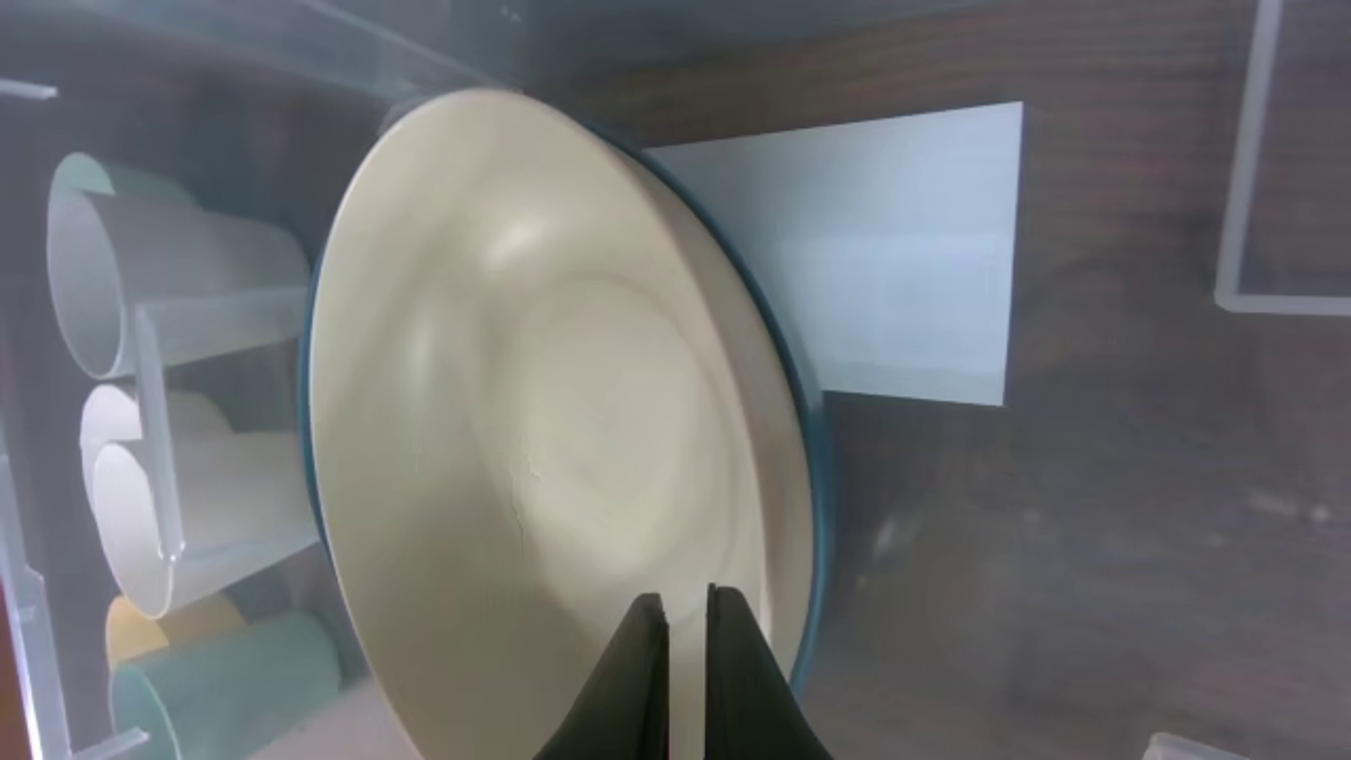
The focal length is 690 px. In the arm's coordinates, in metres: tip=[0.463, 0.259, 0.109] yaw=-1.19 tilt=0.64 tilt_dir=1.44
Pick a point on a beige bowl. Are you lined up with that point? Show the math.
Beige bowl: at (560, 461)
Spot straight below the gripper: (892, 461)
Error right in the image ≈ -0.116 m
Error up in the image ≈ -0.015 m
Image right, in the arm's axes = (cos(yaw), sin(yaw)) = (cos(-1.19), sin(-1.19)) = (0.372, -0.928)
Image up, in the arm's axes = (-sin(yaw), cos(yaw)) = (0.928, 0.372)
Move = error right × image right + error up × image up = -0.116 × (0.372, -0.928) + (-0.015) × (0.928, 0.372) = (-0.057, 0.102) m
New position = tip + move = (0.463, 0.259) + (-0.057, 0.102) = (0.406, 0.361) m
Length of the move = √((-0.057)² + 0.102²) = 0.117 m
Lined up (within 0.02 m)? 0.117 ≥ 0.02, so no
